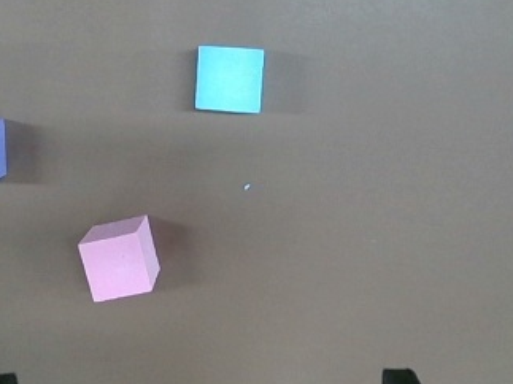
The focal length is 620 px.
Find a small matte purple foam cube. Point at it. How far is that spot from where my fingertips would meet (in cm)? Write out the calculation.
Where the fingertips would meet: at (201, 381), depth ≈ 16.4 cm
Small matte purple foam cube: at (119, 254), depth ≈ 58.9 cm
Ahead = object depth − fingertip depth = 58.9 − 16.4 = 42.5 cm
Right of the fingertips ≈ -10.6 cm
Down from the fingertips ≈ 3.3 cm
Total distance = √(ahead² + right² + down²) = √(42.5² + (-10.6)² + 3.3²) = 43.9 cm
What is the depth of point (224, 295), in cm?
66.7
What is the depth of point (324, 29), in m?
0.610
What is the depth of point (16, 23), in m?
0.621
